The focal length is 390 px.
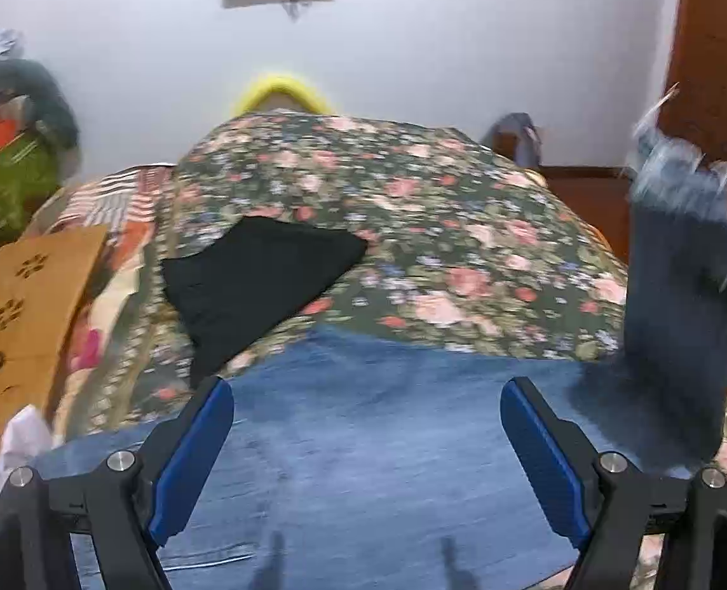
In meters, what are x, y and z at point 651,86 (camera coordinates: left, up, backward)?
(-1.749, 1.244, -1.627)

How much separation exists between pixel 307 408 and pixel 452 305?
0.685 ft

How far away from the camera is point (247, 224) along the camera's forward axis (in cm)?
59.1

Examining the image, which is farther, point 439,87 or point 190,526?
point 439,87

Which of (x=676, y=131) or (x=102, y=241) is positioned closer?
(x=102, y=241)

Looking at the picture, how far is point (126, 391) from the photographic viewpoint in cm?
35.1

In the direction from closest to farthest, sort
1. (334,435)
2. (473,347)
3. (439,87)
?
(334,435) → (473,347) → (439,87)

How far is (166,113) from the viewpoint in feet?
4.249

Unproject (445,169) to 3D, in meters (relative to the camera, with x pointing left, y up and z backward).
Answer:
(-0.149, 0.228, -0.677)

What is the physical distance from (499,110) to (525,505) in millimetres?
1813

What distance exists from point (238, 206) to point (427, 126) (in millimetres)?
1250

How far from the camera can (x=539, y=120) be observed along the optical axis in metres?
1.696

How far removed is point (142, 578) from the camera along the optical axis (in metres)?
0.042

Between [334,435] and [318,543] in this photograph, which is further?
[334,435]

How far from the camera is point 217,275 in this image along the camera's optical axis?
19.52 inches

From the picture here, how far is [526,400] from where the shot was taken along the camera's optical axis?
94mm

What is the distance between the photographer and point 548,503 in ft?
0.240

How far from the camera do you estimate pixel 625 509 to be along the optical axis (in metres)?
0.053

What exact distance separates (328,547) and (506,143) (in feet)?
3.710

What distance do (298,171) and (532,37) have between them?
1483 mm

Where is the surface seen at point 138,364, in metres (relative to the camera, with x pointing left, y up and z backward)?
(0.259, -0.083, -0.393)

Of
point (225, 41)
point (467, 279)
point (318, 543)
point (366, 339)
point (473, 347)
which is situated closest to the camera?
point (318, 543)

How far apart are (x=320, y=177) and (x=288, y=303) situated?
12.61 inches
